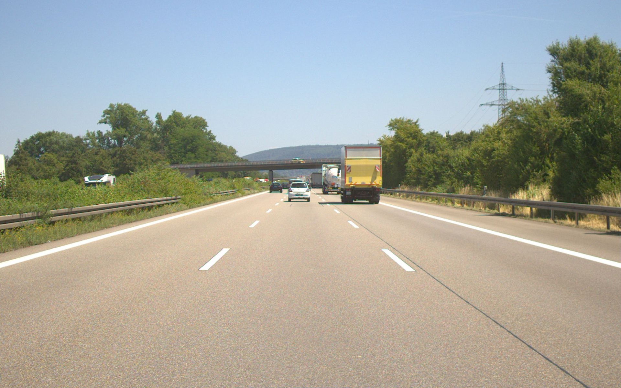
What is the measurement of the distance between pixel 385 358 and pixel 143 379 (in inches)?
85.8

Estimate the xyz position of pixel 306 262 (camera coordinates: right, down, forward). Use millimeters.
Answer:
(-35, 1339, 20702)

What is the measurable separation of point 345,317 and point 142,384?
4.46 metres

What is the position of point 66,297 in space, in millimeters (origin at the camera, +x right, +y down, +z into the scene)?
(-3148, 1382, 14389)

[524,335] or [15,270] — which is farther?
[15,270]

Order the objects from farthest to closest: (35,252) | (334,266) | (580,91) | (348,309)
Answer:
(580,91), (35,252), (334,266), (348,309)

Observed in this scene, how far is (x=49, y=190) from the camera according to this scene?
33.0 meters

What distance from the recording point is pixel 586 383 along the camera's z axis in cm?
837

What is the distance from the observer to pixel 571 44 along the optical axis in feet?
165

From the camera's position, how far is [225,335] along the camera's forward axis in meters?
10.9

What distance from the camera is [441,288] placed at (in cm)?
1581

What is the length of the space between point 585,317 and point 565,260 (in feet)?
28.8

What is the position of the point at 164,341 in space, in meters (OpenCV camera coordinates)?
(-1.35, 1.42, 10.43)

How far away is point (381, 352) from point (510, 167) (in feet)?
214

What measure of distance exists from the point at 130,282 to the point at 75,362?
7351 mm

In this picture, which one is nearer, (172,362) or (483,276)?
(172,362)

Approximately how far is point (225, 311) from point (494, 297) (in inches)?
148

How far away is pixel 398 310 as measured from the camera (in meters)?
13.1

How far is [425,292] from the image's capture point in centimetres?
1513

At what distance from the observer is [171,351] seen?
9.82 meters

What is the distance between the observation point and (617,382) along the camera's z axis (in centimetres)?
844

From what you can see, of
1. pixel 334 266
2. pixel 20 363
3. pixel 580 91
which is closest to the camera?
pixel 20 363

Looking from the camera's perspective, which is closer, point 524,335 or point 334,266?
point 524,335
